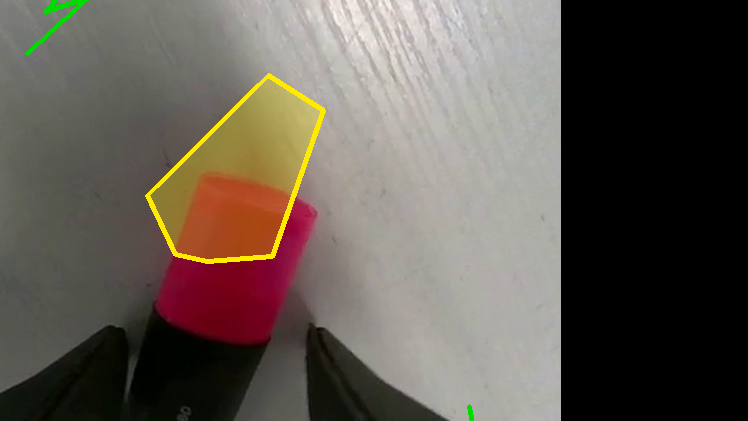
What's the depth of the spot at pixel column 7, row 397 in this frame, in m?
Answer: I'd say 0.092 metres.
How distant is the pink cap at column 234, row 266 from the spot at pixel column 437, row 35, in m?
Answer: Somewhere around 0.062 metres.
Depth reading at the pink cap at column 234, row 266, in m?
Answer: About 0.122 metres.
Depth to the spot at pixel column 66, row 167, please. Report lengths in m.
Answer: Roughly 0.129 metres from the viewpoint.
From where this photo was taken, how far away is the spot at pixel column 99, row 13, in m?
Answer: It's about 0.120 metres away.
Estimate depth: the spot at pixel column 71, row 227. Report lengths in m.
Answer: 0.134 metres from the camera.
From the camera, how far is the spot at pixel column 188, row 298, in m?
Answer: Maybe 0.124 metres.
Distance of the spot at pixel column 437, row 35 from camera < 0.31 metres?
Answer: yes
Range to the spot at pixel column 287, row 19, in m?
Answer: It's about 0.125 metres away.
